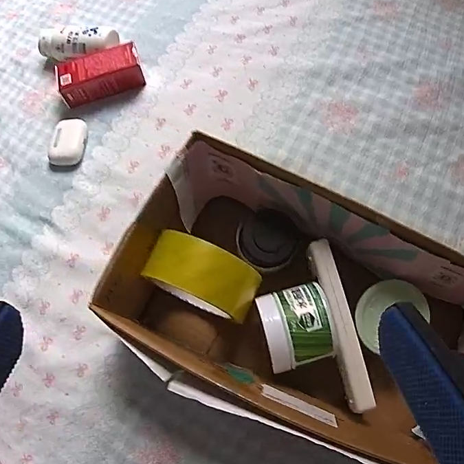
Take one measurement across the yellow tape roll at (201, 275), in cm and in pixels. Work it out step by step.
Actual size ~ 9.2 cm
Opposite edges: (152, 249), (254, 300)
Size in pixels = sqrt((254 - 152)**2 + (300 - 249)**2) = 114 px
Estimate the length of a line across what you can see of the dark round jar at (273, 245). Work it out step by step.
Actual size ~ 5.7 cm
Opposite edges: (245, 217), (290, 262)
Size in pixels = sqrt((290 - 245)**2 + (262 - 217)**2) = 64 px
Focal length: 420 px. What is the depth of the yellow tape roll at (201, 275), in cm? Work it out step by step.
Distance from the camera = focal length * actual size / size in pixels = 420 * 9.2 / 114 = 33.9 cm
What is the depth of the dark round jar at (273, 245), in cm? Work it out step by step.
Distance from the camera = focal length * actual size / size in pixels = 420 * 5.7 / 64 = 37.4 cm
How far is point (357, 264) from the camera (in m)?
0.39
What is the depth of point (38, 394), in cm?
36.9
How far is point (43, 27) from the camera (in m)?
0.58
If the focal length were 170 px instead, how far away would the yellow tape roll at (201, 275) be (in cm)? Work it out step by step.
Distance from the camera = focal length * actual size / size in pixels = 170 * 9.2 / 114 = 13.7 cm
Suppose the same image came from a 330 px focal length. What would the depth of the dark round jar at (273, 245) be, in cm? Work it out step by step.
Distance from the camera = focal length * actual size / size in pixels = 330 * 5.7 / 64 = 29.4 cm
